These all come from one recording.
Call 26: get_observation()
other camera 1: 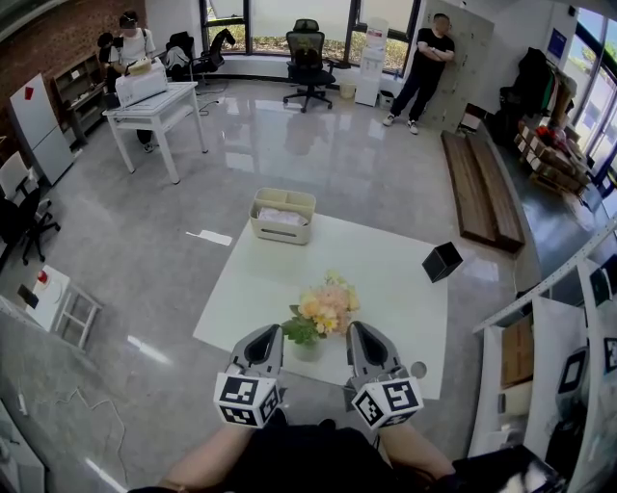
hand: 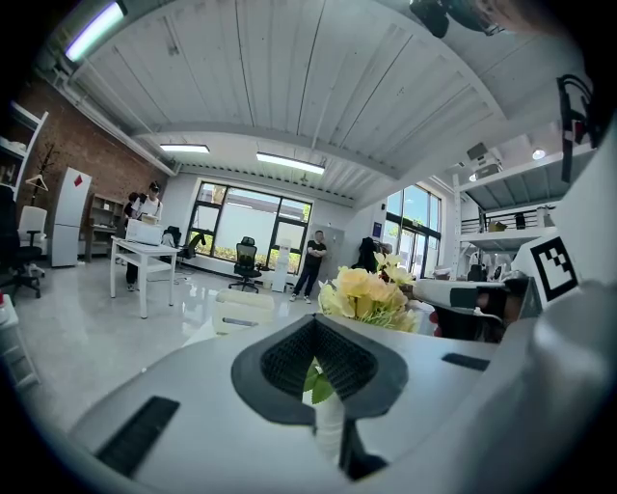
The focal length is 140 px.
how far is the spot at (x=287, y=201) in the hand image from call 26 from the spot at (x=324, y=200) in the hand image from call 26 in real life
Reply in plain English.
I'd say 1.05 m.
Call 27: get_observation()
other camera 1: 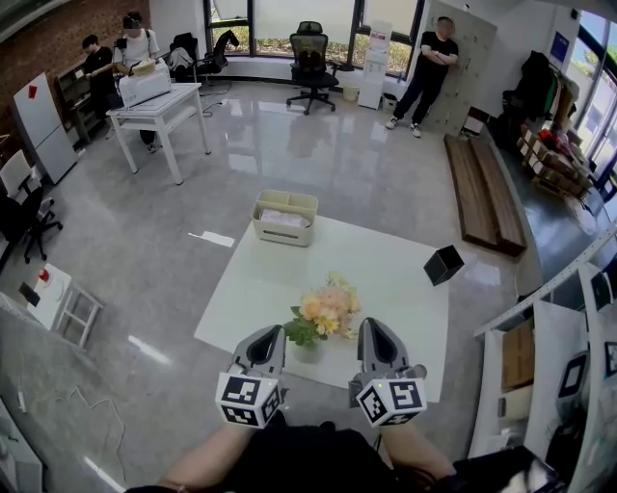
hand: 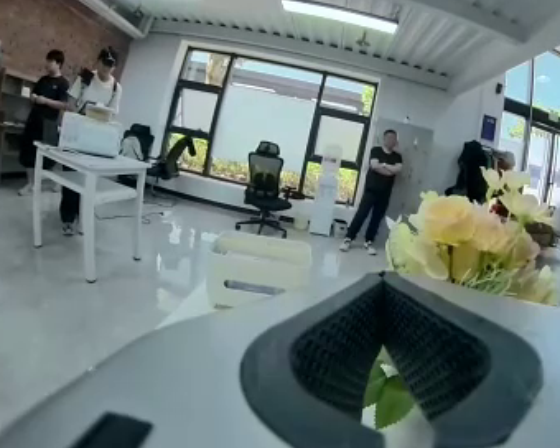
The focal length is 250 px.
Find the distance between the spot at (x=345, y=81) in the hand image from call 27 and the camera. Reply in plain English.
The camera is 3.49 m from the spot at (x=345, y=81) in the hand image from call 27.
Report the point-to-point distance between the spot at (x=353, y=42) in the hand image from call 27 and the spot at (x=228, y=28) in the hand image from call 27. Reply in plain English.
Approximately 2.07 m.
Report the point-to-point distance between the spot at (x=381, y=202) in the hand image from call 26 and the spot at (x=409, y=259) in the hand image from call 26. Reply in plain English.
My estimate is 2.39 m.
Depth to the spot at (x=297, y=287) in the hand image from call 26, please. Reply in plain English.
3.04 m, roughly.
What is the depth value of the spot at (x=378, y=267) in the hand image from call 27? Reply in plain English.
Depth: 2.59 m.
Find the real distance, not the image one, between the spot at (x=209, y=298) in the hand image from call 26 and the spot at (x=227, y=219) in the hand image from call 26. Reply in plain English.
Approximately 2.42 m.
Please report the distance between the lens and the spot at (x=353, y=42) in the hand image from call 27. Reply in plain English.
Around 2.82 m.
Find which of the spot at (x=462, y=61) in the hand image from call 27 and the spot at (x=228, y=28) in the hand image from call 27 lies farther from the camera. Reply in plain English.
It would be the spot at (x=228, y=28) in the hand image from call 27.
